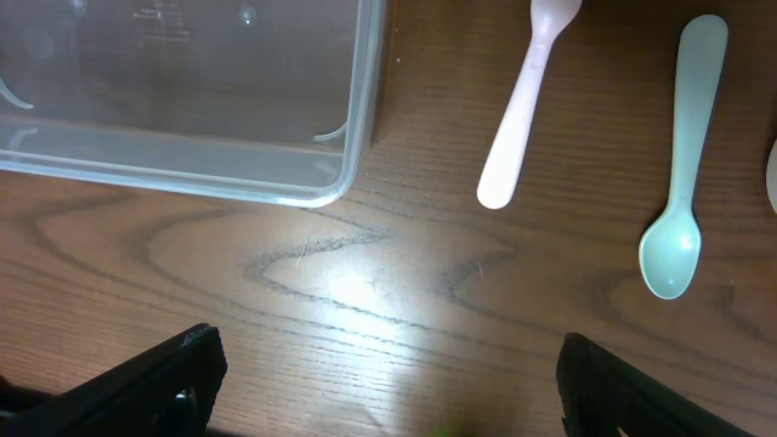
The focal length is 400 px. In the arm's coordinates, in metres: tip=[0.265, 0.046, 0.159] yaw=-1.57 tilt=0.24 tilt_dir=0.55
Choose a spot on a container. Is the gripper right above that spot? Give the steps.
Container: pixel (185, 96)
Going straight down, the gripper lands at: (418, 211)
Offset right in the picture ≈ -0.158 m
Offset up in the picture ≈ 0.075 m
Picture right, in the arm's axes = (cos(yaw), sin(yaw)) = (cos(-1.57), sin(-1.57)) = (0.001, -1.000)
Picture up, in the arm's axes = (-sin(yaw), cos(yaw)) = (1.000, 0.001)
Move = offset right · picture right + offset up · picture up = -0.158 · (0.001, -1.000) + 0.075 · (1.000, 0.001) = (0.075, 0.158) m
New position = tip + move = (0.265, 0.046) + (0.075, 0.158) = (0.340, 0.204) m
Length of the move = √(0.075² + 0.158²) = 0.175 m
Lined up (within 0.02 m)? 0.175 ≥ 0.02, so no
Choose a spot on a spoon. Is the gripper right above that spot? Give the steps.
Spoon: pixel (670, 247)
Going straight down, the gripper lands at: (418, 211)
Offset right in the picture ≈ 0.152 m
Offset up in the picture ≈ -0.014 m
Picture right, in the arm's axes = (cos(yaw), sin(yaw)) = (cos(-1.57), sin(-1.57)) = (0.001, -1.000)
Picture up, in the arm's axes = (-sin(yaw), cos(yaw)) = (1.000, 0.001)
Move = offset right · picture right + offset up · picture up = 0.152 · (0.001, -1.000) + (-0.014) · (1.000, 0.001) = (-0.014, -0.152) m
New position = tip + move = (0.265, 0.046) + (-0.014, -0.152) = (0.251, -0.106) m
Length of the move = √((-0.014)² + (-0.152)²) = 0.153 m
Lined up (within 0.02 m)? 0.153 ≥ 0.02, so no
